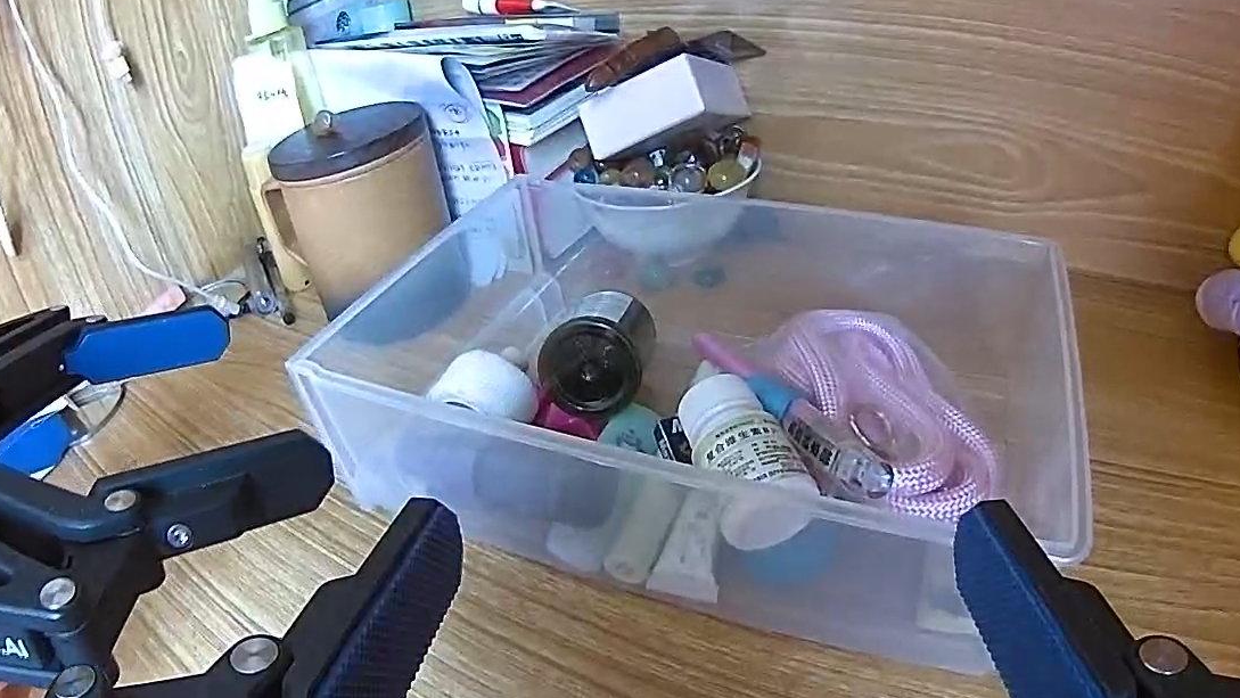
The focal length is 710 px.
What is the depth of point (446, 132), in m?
0.367
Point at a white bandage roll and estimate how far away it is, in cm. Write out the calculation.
Location: (479, 379)
Edges: (445, 371), (538, 396)
Size in pixels = √((538 - 445)² + (396 - 371)²) = 96 px
Actual size ≈ 3.7 cm
Distance from the camera = focal length · actual size / size in pixels = 710 · 3.7 / 96 = 27.4 cm
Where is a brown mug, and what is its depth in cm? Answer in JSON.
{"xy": [353, 195], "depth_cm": 30.9}
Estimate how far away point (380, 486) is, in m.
0.255
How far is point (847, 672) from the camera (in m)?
0.199
